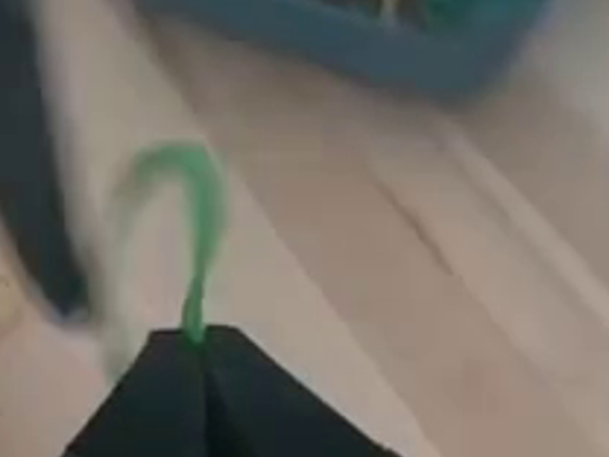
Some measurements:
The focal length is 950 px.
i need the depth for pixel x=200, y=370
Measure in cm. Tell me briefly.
The z-distance from the camera to pixel x=200, y=370 is 9.6 cm.
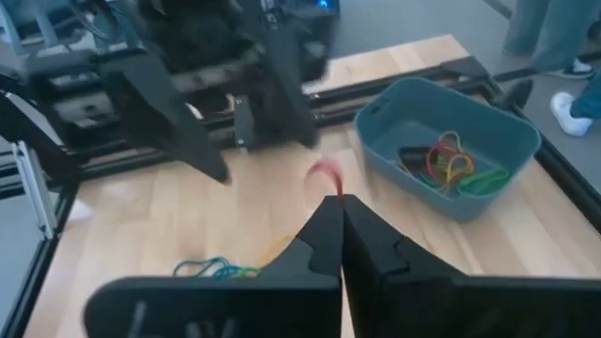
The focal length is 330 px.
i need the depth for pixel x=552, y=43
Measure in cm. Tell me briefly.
The z-distance from the camera to pixel x=552, y=43 is 148.2 cm.
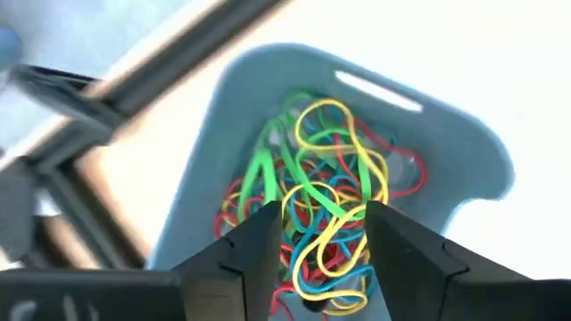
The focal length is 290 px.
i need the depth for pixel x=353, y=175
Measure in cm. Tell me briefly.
The z-distance from the camera to pixel x=353, y=175 is 19.4 cm.
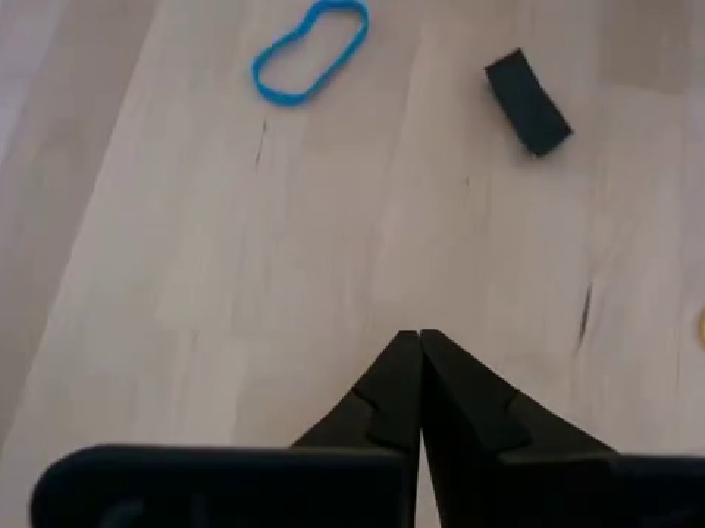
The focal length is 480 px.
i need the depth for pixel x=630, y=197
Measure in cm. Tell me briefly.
The z-distance from the camera to pixel x=630, y=197 is 22.8 cm.
